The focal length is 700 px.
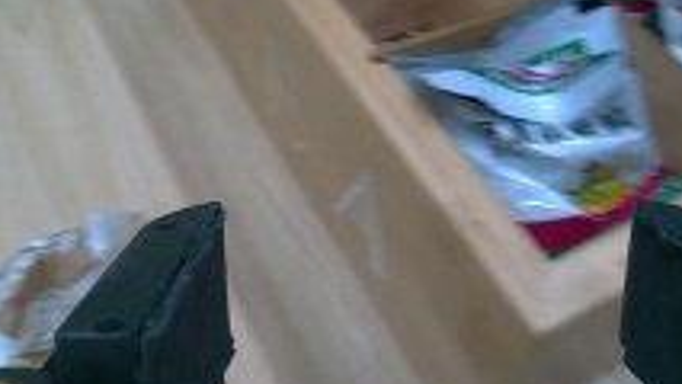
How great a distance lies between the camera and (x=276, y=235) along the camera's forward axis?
23.0 cm

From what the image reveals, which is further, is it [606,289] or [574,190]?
[574,190]

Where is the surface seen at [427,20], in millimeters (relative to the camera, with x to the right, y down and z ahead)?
(34, -68, 275)

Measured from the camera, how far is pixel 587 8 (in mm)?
188

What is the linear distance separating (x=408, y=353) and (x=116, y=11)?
7.57 inches

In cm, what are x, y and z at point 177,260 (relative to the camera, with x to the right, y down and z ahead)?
(-1.9, 0.8, 8.4)

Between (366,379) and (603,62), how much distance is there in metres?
0.11

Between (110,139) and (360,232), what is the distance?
10.6 cm

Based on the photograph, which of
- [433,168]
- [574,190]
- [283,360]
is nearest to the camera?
[433,168]

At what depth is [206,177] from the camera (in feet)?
0.80

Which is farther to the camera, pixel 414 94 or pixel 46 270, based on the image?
pixel 46 270

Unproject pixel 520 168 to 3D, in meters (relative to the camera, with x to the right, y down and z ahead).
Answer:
(0.045, -0.006, 0.175)

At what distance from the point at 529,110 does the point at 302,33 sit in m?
0.06

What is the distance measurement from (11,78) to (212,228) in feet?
0.69

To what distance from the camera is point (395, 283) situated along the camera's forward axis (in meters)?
0.19

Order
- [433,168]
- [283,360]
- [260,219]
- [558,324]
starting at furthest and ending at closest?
[260,219] > [283,360] > [433,168] > [558,324]

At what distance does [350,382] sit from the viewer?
201 mm

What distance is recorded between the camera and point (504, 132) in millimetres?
174

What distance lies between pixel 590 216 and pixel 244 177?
0.396 ft

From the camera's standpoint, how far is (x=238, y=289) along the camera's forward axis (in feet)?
0.71

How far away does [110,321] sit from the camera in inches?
2.77

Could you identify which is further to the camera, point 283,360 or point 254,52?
point 254,52

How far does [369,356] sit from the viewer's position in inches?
8.09
